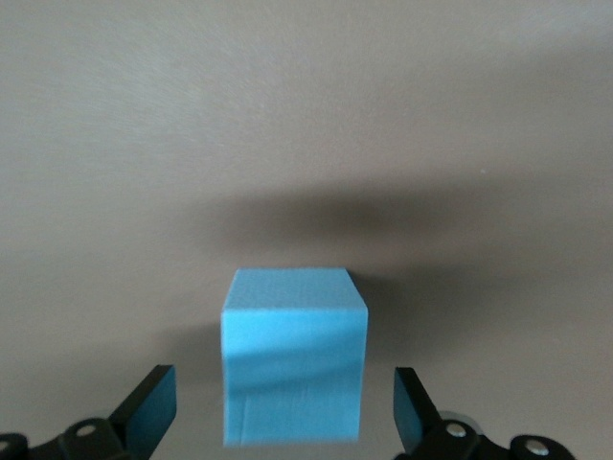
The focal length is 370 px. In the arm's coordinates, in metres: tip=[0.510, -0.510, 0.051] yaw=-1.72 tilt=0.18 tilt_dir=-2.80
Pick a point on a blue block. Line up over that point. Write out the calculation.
Blue block: pixel (295, 370)
Going straight down, the gripper lands at: (286, 374)
Gap right in the image ≈ 0.003 m
Gap up in the image ≈ 0.014 m
Image right, in the arm's axes = (cos(yaw), sin(yaw)) = (cos(-1.72), sin(-1.72)) = (-0.149, -0.989)
Image up, in the arm's axes = (-sin(yaw), cos(yaw)) = (0.989, -0.149)
Move = gap right · image right + gap up · image up = 0.003 · (-0.149, -0.989) + 0.014 · (0.989, -0.149) = (0.013, -0.005) m
New position = tip + move = (0.510, -0.510) + (0.013, -0.005) = (0.523, -0.515) m
Distance to move = √(0.013² + (-0.005)²) = 0.014 m
Already lined up (within 0.02 m)? 0.014 < 0.02, so yes
